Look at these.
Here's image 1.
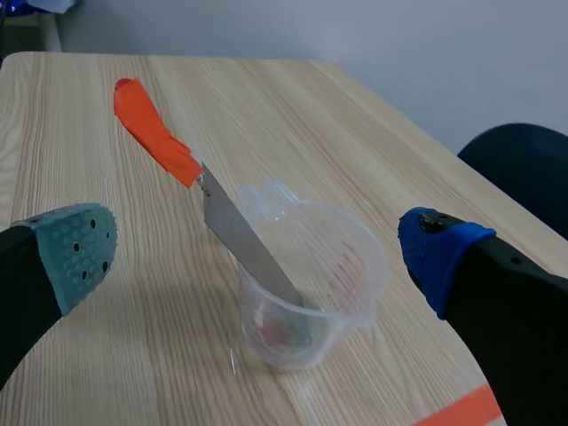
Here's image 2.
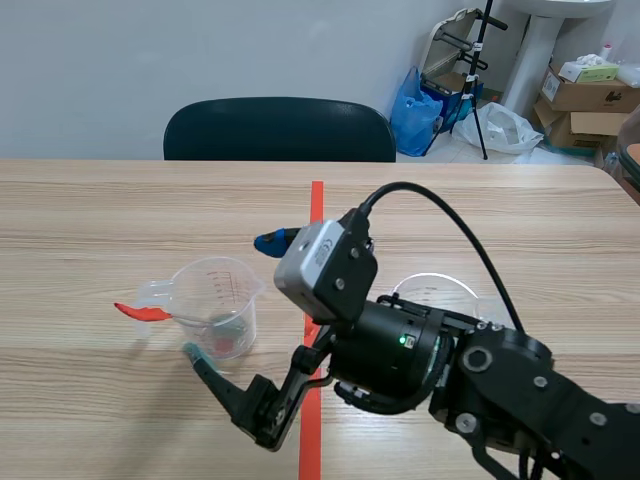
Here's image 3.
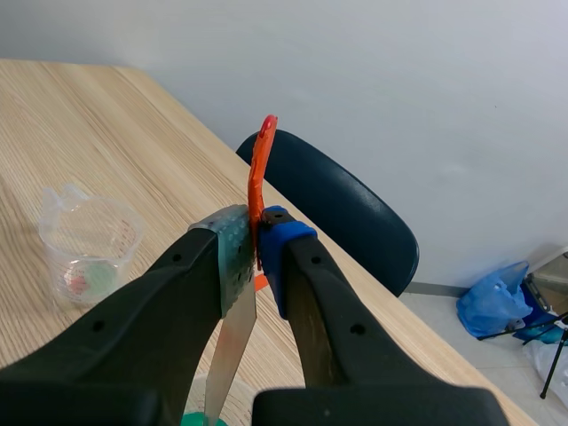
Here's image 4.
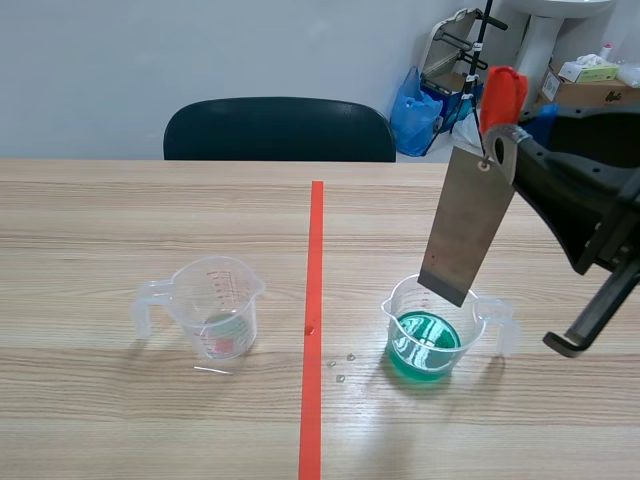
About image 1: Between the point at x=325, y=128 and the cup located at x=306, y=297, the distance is thirty-one centimetres.
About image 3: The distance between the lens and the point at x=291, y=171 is seventy-one centimetres.
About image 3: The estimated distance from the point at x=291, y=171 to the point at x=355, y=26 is forty-five centimetres.
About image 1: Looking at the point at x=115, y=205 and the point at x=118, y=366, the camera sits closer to the point at x=118, y=366.
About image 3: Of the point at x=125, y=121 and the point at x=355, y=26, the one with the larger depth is the point at x=355, y=26.
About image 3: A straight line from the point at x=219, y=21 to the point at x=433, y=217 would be one hundred six centimetres long.
